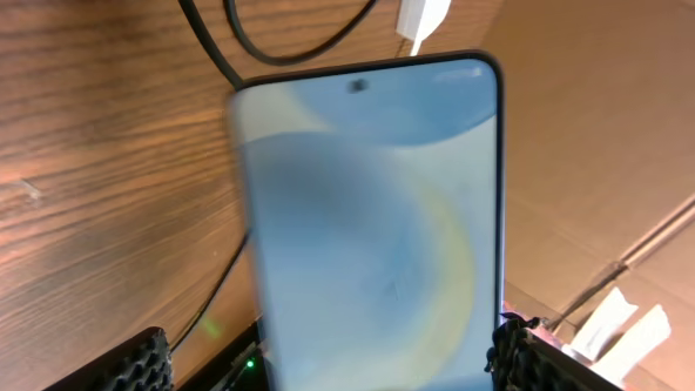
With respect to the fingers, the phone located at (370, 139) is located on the right.
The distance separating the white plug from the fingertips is 32.9 centimeters.
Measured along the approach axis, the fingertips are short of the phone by 3.7 centimeters.
